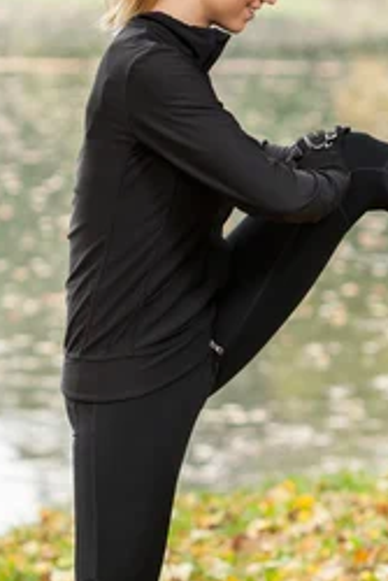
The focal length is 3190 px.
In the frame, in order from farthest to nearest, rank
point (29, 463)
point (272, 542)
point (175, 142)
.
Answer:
point (29, 463), point (272, 542), point (175, 142)

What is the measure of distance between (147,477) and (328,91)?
37.6m

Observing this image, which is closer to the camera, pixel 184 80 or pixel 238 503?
pixel 184 80

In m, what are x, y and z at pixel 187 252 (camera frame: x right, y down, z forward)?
(-0.01, -0.07, 6.22)

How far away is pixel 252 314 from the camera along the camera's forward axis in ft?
21.4

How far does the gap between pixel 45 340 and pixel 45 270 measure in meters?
4.03

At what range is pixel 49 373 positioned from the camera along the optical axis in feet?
62.0

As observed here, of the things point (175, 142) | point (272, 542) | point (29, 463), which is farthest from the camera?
point (29, 463)

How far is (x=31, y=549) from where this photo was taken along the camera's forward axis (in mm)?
11724

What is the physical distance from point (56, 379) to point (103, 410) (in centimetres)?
1268

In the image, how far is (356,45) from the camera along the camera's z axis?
2215 inches

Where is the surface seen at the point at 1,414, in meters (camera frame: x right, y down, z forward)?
(-1.04, 0.67, 17.21)

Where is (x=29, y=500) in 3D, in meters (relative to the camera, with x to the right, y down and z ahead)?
(-0.74, 0.95, 14.46)

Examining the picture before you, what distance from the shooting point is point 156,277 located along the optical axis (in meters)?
6.10

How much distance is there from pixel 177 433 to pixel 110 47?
2.46 feet

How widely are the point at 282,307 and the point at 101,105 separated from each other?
0.79 metres

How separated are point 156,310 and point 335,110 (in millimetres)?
33580

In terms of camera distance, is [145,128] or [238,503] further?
[238,503]

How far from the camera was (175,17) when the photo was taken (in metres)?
6.20

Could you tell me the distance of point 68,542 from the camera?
11870 millimetres

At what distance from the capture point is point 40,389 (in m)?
18.2

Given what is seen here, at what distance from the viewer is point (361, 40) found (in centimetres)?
5799

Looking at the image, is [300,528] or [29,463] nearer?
[300,528]
